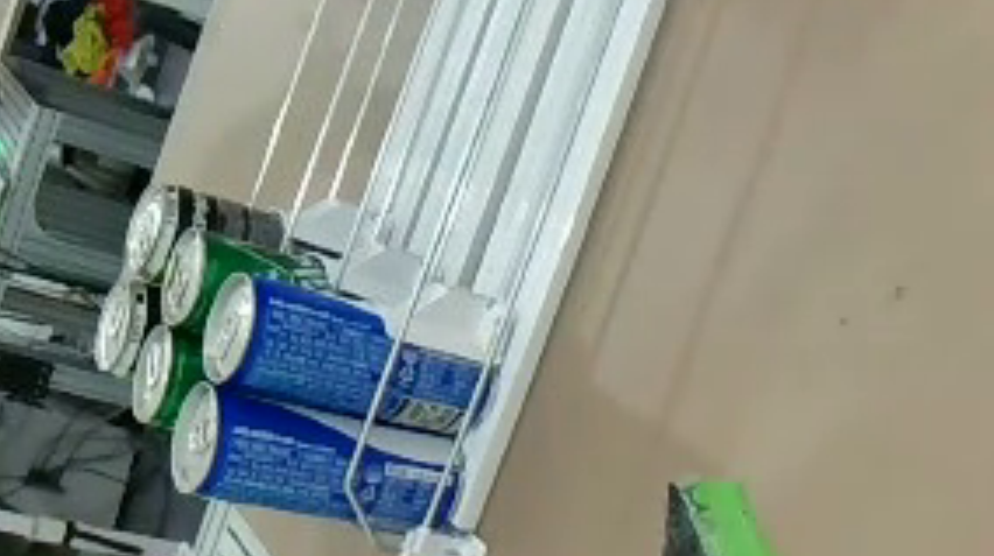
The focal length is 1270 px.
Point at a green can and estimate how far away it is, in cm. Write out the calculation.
Location: (166, 375)
Opposite edges: (146, 425), (183, 338)
Apparent span = sqrt((183 - 146)**2 + (425 - 338)**2) = 95 px
True span ~ 4.9 cm
Distance = focal length * true span / apparent span = 1270 * 4.9 / 95 = 65.5 cm
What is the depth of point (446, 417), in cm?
60.4
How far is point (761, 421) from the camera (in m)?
0.460
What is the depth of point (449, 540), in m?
0.593
